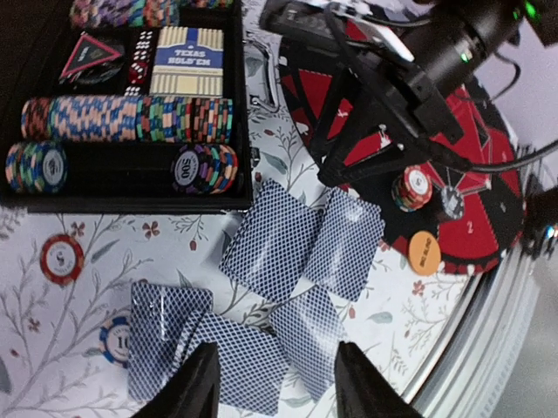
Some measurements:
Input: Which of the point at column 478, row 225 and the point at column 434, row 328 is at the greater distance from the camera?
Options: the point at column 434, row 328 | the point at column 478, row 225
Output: the point at column 478, row 225
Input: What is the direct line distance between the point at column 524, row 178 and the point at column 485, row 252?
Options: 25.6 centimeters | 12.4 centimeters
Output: 25.6 centimeters
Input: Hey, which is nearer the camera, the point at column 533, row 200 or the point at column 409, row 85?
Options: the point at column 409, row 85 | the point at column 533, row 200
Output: the point at column 409, row 85
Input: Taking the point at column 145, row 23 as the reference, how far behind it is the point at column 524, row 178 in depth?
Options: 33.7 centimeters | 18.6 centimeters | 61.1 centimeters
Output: 18.6 centimeters
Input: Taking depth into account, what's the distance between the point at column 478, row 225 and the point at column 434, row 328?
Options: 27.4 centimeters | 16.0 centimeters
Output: 16.0 centimeters
